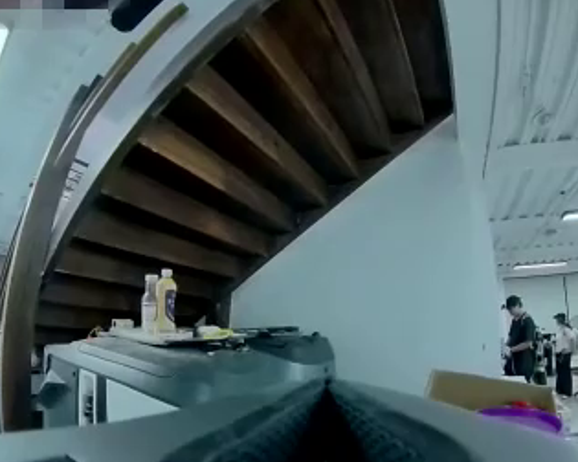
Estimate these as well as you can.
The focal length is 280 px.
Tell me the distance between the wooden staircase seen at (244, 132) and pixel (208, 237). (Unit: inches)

approx. 27.5in

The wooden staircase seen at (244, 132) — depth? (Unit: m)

approx. 1.193m

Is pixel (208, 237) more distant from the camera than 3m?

no

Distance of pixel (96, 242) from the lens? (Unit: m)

approx. 1.273m

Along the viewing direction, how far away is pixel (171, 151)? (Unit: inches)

approx. 45.0in

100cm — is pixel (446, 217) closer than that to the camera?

no

